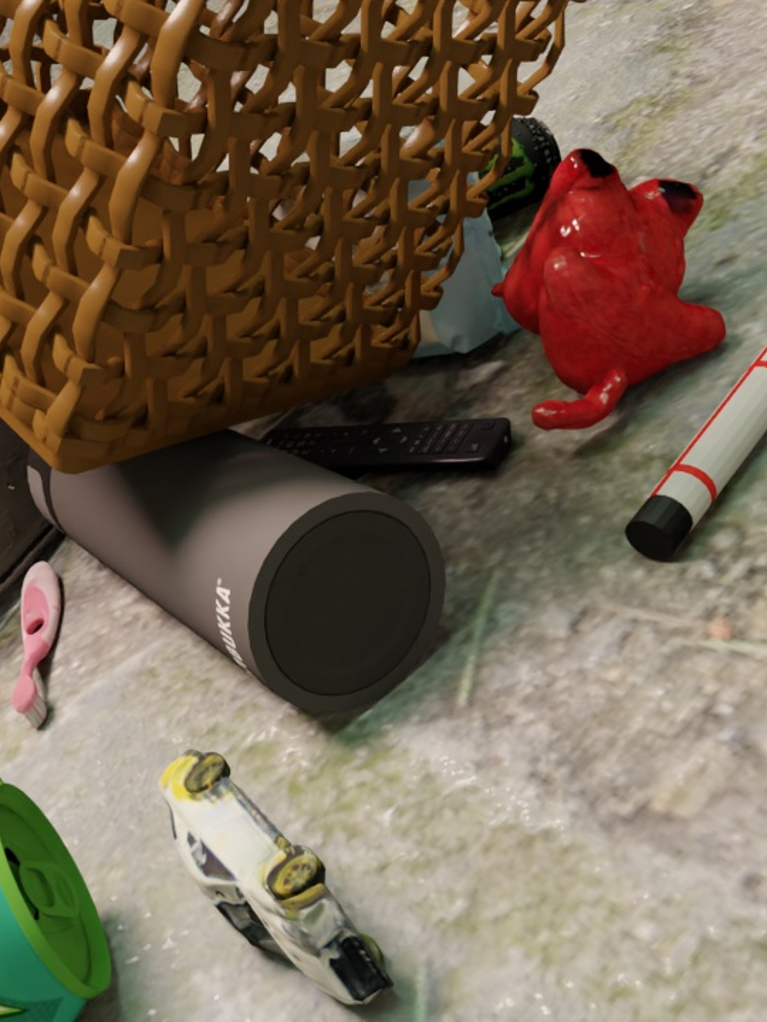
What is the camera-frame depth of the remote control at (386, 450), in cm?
60.8
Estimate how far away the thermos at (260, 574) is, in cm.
56.3
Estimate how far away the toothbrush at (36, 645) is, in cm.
62.5
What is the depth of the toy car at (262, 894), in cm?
39.8
